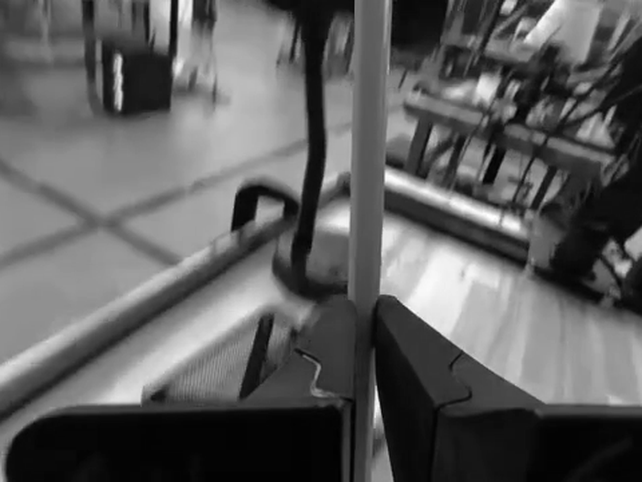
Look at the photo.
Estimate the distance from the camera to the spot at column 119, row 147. 2.85 m.
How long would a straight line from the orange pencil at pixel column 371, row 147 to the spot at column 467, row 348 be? 0.41 m.
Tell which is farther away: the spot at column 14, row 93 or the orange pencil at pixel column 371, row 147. The spot at column 14, row 93.
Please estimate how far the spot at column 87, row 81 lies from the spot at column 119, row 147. 1.23 m.
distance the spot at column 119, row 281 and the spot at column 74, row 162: 1.21 m.
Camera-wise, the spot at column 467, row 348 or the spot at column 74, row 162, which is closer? The spot at column 467, row 348.
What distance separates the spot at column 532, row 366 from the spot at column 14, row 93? 3.91 m.
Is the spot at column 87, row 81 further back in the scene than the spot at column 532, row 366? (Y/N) Y.
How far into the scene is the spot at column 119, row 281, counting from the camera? 1.73 m.
